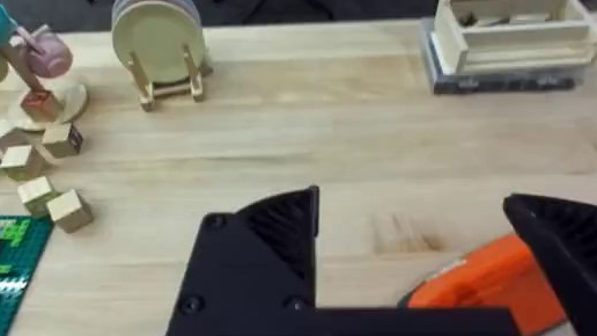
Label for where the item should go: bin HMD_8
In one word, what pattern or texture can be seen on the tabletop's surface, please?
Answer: Woodgrain
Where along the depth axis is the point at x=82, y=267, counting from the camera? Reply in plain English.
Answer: The point at x=82, y=267 has a depth from the camera of 44.4 cm.
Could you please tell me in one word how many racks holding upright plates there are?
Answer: One
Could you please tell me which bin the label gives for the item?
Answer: Bin HMD_8
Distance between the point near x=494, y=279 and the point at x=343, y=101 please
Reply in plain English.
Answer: The point near x=494, y=279 and the point at x=343, y=101 are 28.9 cm apart.
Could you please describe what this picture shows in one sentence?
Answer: A black gripper is above a light wooden tabletop that holds small wooden cubes, plates in a wooden rack, cups on a stand, a green studded board, a wooden box and an orange object.
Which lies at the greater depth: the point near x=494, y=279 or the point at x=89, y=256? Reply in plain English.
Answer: Between the point at x=89, y=256 and the point near x=494, y=279, the one that lies farther from the camera is the point at x=89, y=256.
